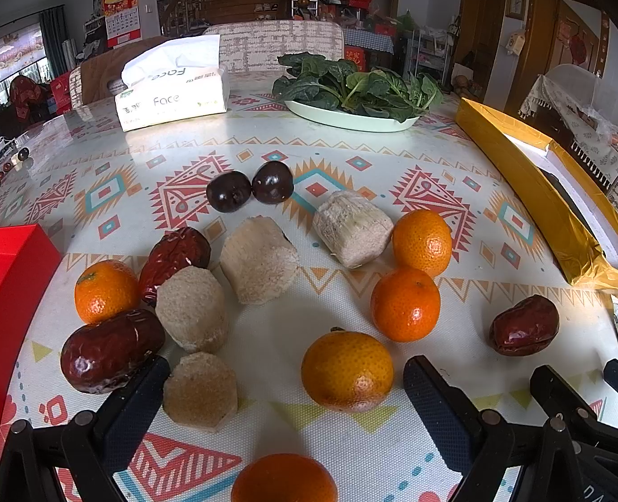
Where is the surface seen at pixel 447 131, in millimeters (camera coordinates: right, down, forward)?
(189, -164, 316)

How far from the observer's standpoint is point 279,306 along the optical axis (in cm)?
13.1

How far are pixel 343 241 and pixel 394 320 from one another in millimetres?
43

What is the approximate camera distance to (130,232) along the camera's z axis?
16.0cm

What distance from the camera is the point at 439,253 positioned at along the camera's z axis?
12.7 centimetres

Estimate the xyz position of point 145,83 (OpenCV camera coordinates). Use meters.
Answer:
(-0.192, -0.213, 0.248)

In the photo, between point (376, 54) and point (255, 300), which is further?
point (376, 54)

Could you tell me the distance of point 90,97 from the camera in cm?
58.7

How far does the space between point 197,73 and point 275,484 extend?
1.218 ft

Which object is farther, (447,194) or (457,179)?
(457,179)

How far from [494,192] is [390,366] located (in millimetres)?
233

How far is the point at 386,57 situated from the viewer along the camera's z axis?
2.728 m

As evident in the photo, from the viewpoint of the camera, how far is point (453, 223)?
0.605ft

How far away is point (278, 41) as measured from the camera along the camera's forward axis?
2.034 ft

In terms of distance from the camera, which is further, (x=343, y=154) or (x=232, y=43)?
(x=232, y=43)

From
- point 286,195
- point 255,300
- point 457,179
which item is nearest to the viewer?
point 255,300

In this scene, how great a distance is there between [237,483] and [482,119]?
1.351 feet

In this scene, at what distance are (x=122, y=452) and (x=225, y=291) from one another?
0.303ft

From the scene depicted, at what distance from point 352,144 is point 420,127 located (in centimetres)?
13.2

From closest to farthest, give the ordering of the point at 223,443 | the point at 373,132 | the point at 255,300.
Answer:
the point at 223,443
the point at 255,300
the point at 373,132

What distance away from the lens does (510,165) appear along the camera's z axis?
0.234 m

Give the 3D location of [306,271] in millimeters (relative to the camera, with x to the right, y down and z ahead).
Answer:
(-1, 11, 146)

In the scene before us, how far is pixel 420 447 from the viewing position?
8.8 cm
